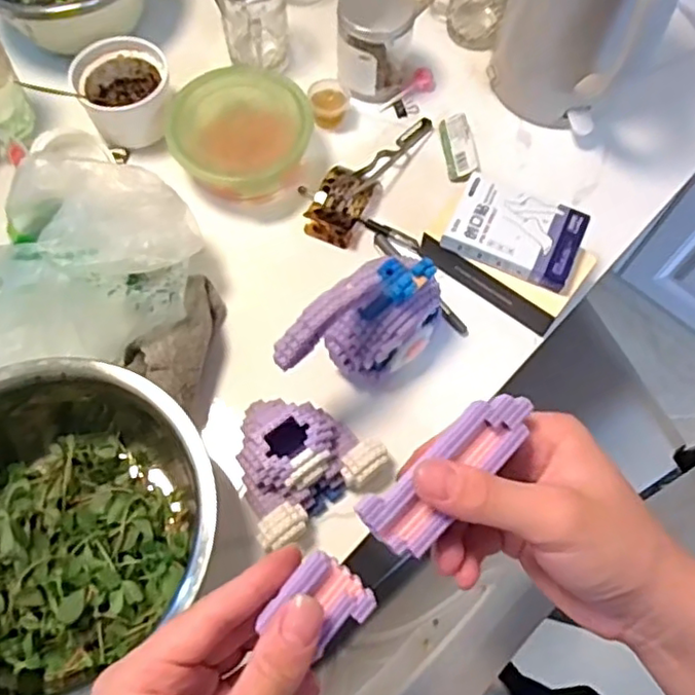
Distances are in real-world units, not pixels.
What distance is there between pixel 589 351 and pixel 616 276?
515mm

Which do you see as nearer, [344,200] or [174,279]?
[174,279]

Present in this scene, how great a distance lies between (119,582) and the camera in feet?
1.65

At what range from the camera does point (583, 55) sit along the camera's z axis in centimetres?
66.0

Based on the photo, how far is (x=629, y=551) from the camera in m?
0.26

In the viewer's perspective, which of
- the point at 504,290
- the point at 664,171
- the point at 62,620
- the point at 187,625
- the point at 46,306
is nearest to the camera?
the point at 187,625

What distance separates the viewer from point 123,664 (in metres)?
0.26

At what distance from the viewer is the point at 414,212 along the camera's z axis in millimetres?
689

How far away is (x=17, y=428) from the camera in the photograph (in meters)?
0.61

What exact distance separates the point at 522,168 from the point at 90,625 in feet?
1.97

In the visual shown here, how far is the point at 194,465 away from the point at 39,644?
17.7 centimetres

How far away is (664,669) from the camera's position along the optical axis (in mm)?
285

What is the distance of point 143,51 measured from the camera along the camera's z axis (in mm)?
689

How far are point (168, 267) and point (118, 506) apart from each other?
21.5 centimetres

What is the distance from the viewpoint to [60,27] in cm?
73.6

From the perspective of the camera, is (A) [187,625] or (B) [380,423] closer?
(A) [187,625]

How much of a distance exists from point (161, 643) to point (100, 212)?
0.42 metres

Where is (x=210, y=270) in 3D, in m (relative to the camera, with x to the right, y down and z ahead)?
(-0.140, -0.078, 0.668)

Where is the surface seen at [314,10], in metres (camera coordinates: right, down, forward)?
(-0.041, -0.416, 0.807)

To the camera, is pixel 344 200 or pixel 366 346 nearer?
pixel 366 346

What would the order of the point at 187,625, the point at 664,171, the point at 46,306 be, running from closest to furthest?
the point at 187,625 < the point at 46,306 < the point at 664,171

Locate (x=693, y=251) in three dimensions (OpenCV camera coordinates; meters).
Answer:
(0.671, -0.186, 1.268)

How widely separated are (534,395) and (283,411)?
558mm
